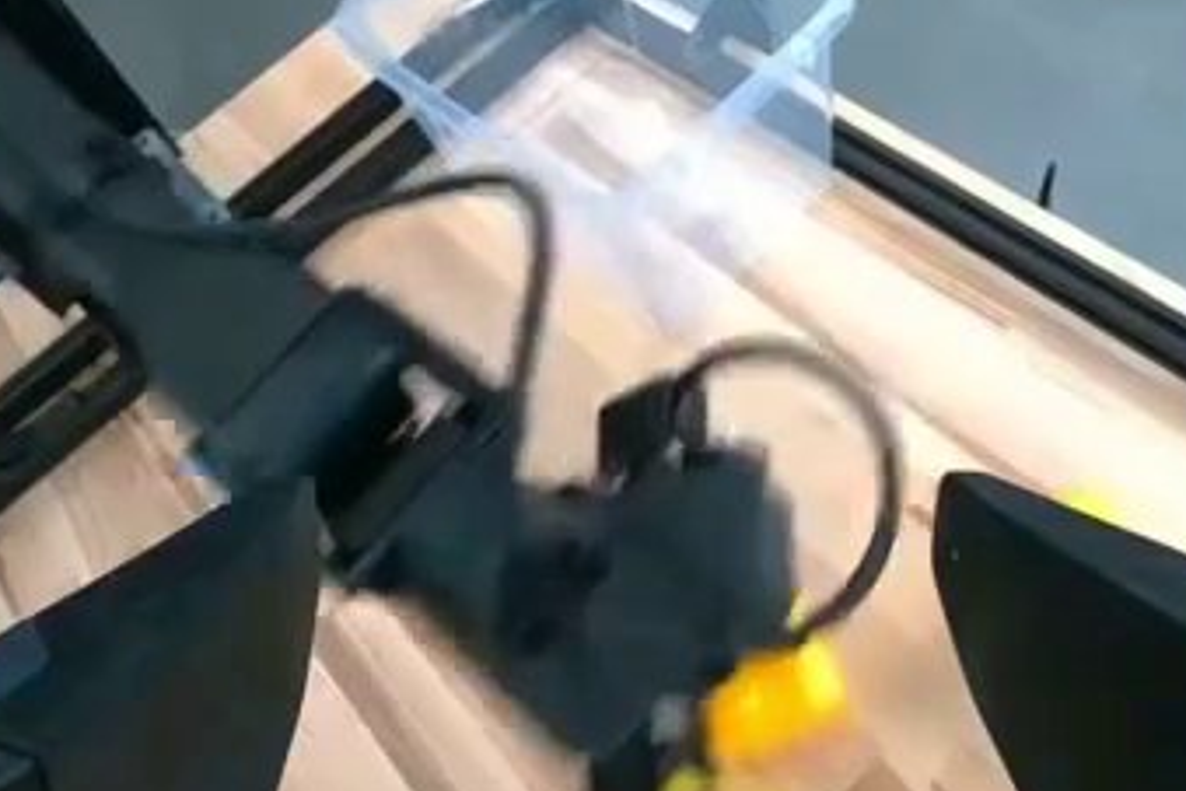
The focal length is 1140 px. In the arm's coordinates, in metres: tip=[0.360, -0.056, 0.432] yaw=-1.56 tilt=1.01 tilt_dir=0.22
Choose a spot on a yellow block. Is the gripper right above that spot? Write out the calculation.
Yellow block: pixel (778, 701)
Going straight down, the gripper lands: below the image
Gap right in the image ≈ -0.035 m
Gap up in the image ≈ 0.104 m
Image right, in the arm's axes = (cos(yaw), sin(yaw)) = (cos(-1.56), sin(-1.56)) = (0.011, -1.000)
Image up, in the arm's axes = (-sin(yaw), cos(yaw)) = (1.000, 0.011)
Move = gap right × image right + gap up × image up = -0.035 × (0.011, -1.000) + 0.104 × (1.000, 0.011) = (0.104, 0.036) m
Target = tip + move = (0.360, -0.056) + (0.104, 0.036) = (0.464, -0.020) m
Length of the move = √(0.104² + 0.036²) = 0.110 m
Lined up (within 0.02 m)? 0.110 ≥ 0.02, so no
